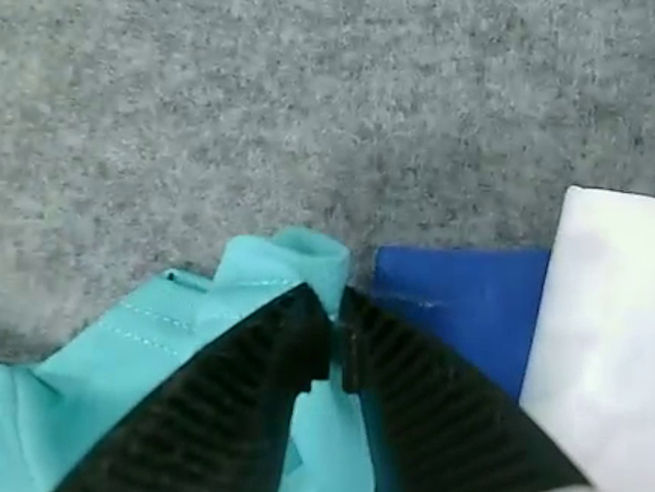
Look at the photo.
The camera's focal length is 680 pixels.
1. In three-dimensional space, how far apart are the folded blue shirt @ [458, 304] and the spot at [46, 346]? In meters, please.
My estimate is 0.11 m.
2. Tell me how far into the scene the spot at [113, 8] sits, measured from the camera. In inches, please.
It's roughly 7 in from the lens.
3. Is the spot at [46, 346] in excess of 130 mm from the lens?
Yes
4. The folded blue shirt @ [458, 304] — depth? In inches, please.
7 in.
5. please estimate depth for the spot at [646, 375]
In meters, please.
Roughly 0.15 m.
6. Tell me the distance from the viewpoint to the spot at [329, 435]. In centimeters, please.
15 cm, roughly.
